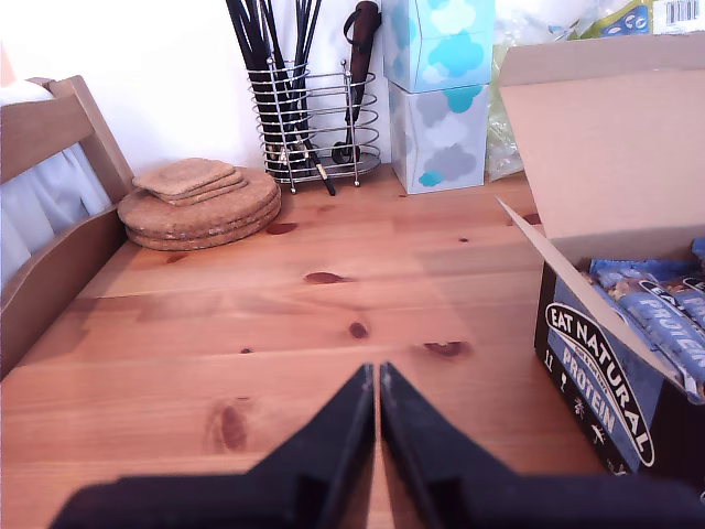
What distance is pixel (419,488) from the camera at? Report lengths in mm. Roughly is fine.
80mm or so.

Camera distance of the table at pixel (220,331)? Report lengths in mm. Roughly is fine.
I'd estimate 430mm.

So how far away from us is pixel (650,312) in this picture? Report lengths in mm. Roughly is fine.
About 239mm from the camera.

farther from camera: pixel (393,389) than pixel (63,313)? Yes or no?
no

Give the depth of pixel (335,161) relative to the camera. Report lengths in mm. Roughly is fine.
747mm.

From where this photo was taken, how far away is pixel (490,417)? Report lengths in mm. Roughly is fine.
That's 312mm.

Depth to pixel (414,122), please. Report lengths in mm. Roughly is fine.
Estimated at 612mm.

